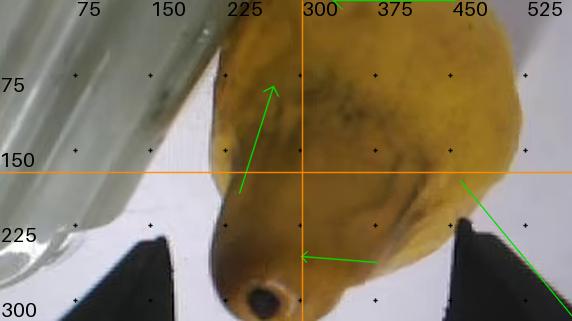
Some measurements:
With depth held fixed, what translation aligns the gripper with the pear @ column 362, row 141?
right by 10 millimetres, then up by 13 millimetres
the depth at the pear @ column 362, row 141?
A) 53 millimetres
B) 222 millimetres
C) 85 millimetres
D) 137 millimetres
D)
